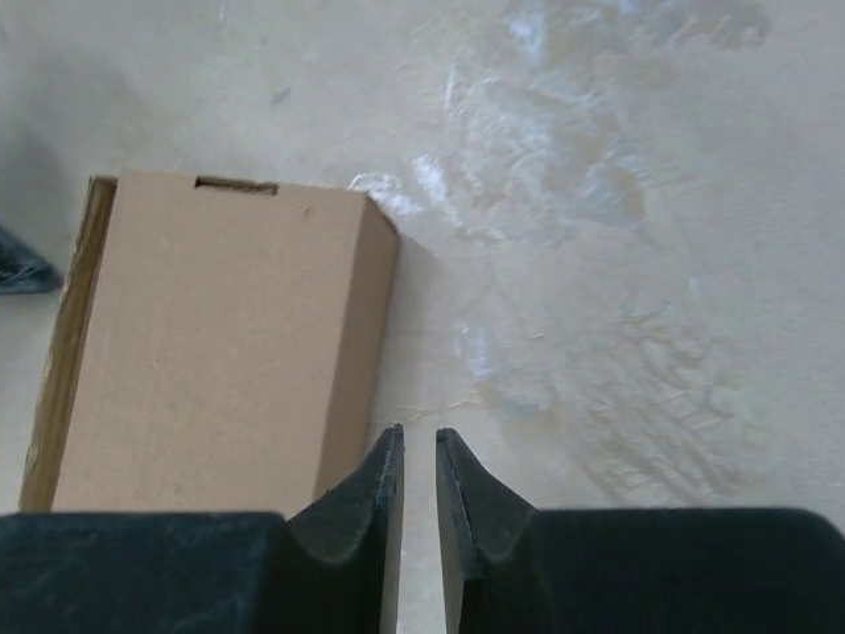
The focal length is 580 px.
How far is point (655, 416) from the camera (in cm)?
20.6
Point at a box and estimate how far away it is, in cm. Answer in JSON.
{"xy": [213, 369], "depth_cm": 18.3}
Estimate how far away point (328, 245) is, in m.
0.182
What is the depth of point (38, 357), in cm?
25.6
